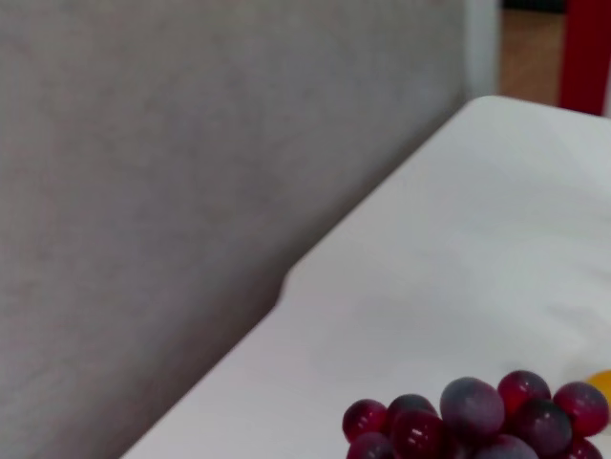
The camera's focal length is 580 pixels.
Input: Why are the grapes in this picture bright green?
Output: They aren't green; the grapes are dark red and purple.
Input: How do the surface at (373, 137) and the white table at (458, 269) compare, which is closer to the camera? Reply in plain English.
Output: Between the surface at (373, 137) and the white table at (458, 269), the one that comes first in depth is the white table at (458, 269).
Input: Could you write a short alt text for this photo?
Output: A cluster of dark grapes sits at the edge of the view on a white surface beside a plain grey surface.
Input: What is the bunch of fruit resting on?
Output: A white table
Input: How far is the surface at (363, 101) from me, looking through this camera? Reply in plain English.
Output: The distance between the lens and the surface at (363, 101) is 65.6 cm.
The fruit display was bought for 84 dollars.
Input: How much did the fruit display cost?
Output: 84 dollars
